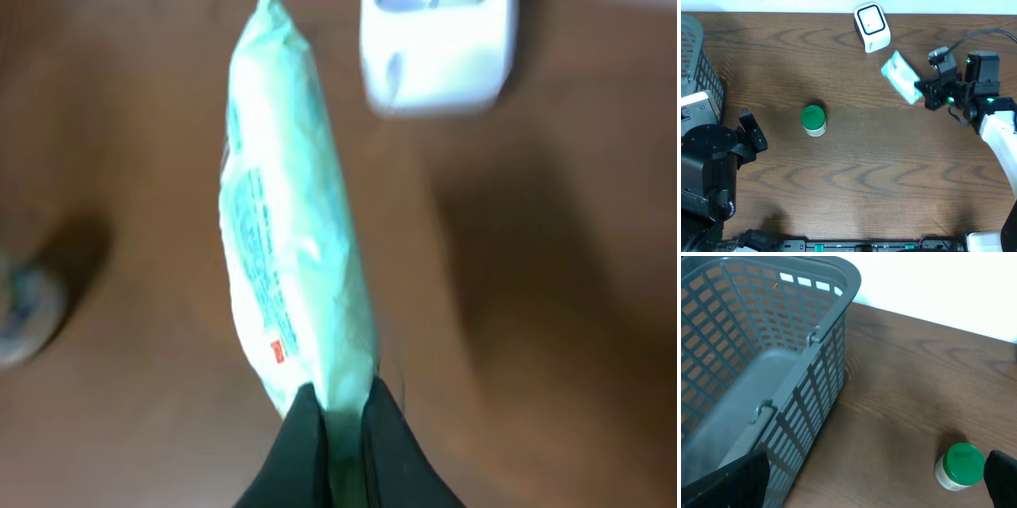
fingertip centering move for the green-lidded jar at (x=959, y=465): right: 14 centimeters; down: 22 centimeters
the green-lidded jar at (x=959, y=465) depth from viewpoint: 37 centimeters
